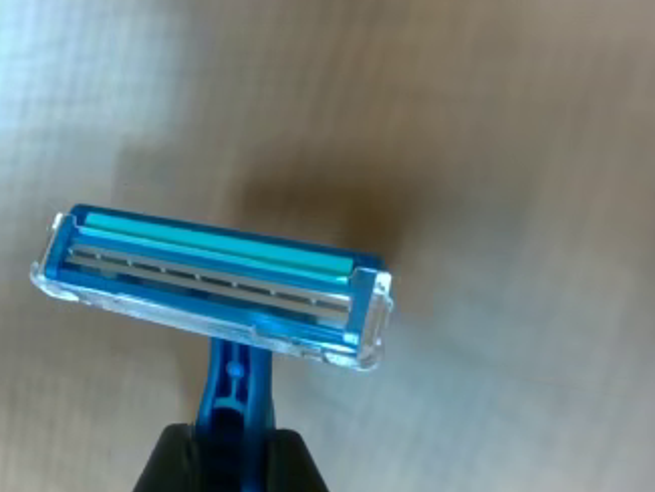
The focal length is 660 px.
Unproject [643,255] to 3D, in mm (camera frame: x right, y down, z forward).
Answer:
(56, 1, 125)

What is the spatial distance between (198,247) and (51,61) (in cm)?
4.4

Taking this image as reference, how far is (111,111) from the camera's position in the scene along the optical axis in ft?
0.348

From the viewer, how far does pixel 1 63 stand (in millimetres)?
101

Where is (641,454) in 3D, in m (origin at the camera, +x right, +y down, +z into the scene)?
(0.061, 0.041, 0.138)

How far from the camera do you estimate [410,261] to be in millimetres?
120

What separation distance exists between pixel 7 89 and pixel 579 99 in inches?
3.78

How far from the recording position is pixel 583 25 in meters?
0.111

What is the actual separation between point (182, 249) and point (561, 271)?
0.071 meters

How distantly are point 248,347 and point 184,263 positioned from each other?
0.015 metres

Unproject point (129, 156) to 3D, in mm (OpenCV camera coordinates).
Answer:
(-34, -15, 109)

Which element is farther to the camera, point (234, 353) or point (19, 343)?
point (19, 343)

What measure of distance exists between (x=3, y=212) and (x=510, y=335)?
3.74 inches

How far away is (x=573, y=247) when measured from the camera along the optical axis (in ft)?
0.402

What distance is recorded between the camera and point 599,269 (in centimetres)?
12.5

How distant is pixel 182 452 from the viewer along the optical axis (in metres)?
0.082

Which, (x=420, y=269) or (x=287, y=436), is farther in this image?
(x=420, y=269)

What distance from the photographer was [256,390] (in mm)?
92

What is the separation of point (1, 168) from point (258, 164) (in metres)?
0.045

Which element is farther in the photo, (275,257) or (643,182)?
(643,182)

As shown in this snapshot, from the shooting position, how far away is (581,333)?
0.128 meters
